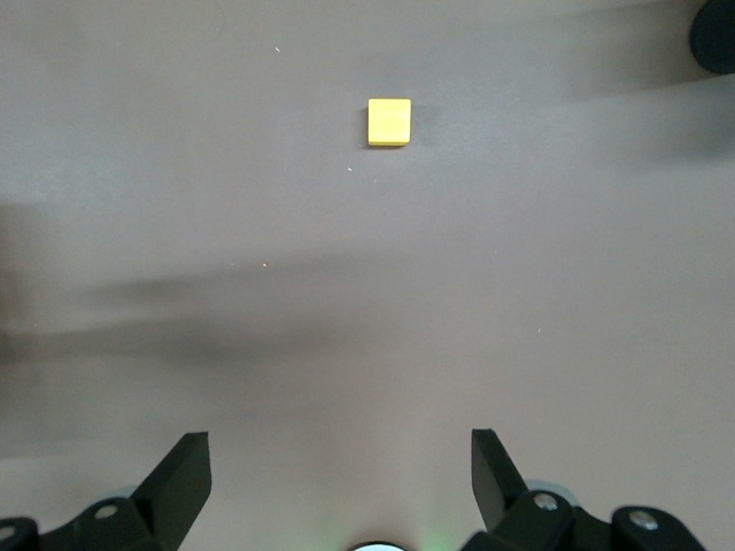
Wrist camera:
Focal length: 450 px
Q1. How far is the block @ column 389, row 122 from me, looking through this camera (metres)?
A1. 0.525 m

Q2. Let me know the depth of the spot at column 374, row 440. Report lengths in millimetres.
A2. 655 mm

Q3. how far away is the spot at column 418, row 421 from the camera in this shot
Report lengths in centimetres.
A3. 64.8 cm

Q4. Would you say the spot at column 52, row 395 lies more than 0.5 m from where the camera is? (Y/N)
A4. Y

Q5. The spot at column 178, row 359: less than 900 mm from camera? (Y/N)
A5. Y

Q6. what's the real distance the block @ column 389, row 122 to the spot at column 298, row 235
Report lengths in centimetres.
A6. 19.0 cm

